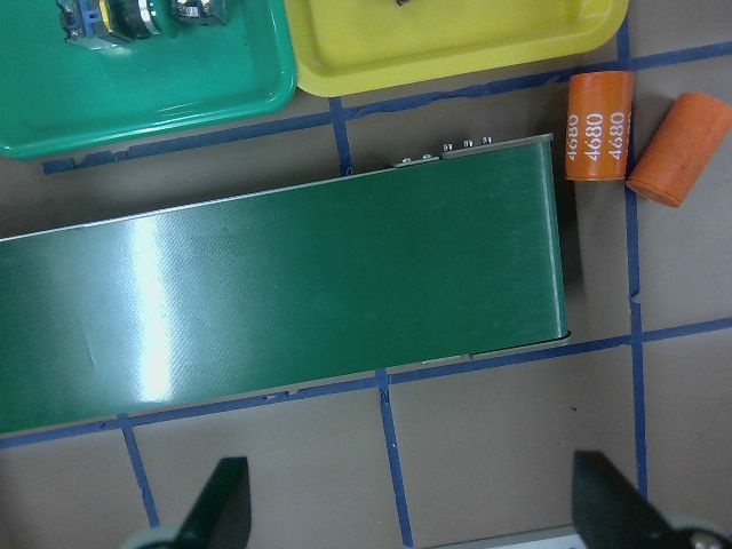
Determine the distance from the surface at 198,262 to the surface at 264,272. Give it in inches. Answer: Around 1.9 inches.
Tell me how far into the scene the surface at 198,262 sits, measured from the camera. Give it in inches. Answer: Around 15.4 inches.
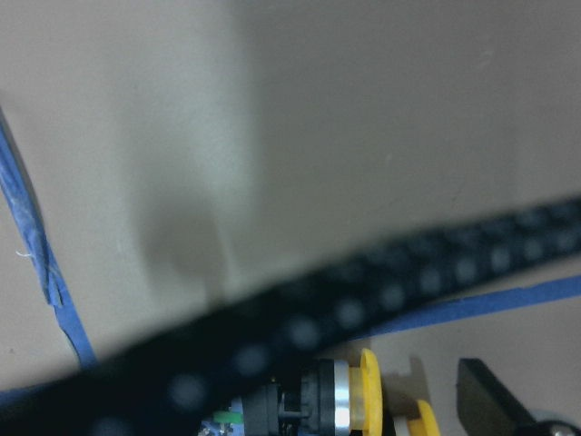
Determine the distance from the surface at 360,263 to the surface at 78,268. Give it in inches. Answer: Around 4.8 inches.
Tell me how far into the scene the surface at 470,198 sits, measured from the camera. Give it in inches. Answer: Around 6.8 inches.
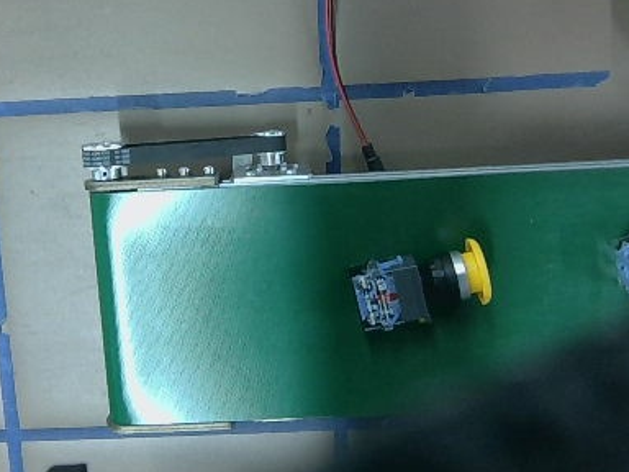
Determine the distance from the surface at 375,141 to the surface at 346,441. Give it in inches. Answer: Around 8.7 inches.
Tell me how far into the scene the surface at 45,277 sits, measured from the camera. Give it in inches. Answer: Around 20.7 inches.
